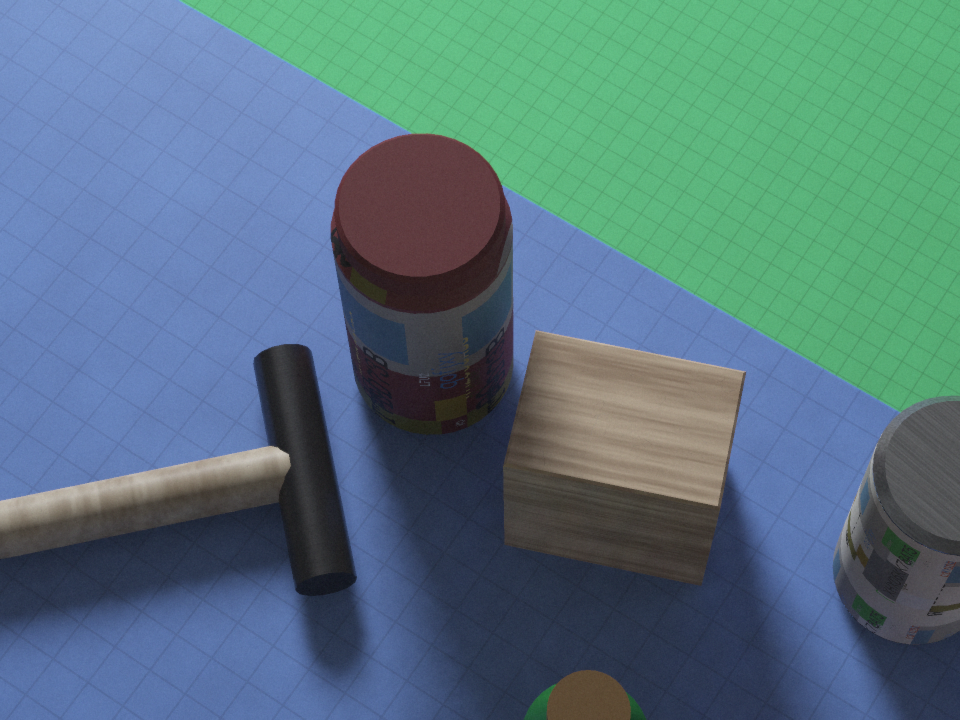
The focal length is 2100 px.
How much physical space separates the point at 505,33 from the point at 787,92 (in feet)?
0.89

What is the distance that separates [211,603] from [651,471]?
210 mm

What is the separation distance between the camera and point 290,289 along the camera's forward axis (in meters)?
0.98

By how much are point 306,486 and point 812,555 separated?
223mm

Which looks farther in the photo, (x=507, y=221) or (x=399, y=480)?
(x=399, y=480)

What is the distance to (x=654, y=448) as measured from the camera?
0.84 m

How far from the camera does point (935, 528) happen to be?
0.79 metres

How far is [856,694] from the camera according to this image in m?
0.89

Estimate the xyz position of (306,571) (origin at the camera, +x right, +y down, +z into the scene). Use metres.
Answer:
(-0.074, 0.090, 0.892)

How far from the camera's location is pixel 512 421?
3.106ft

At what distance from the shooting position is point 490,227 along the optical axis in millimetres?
817

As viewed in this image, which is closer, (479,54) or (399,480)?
(399,480)

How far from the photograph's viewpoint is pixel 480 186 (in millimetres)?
824

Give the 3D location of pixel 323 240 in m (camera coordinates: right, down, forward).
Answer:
(-0.074, -0.056, 0.987)

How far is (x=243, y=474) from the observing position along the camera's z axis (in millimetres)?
911

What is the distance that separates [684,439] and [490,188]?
127 mm

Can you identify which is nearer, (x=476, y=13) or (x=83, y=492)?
(x=83, y=492)
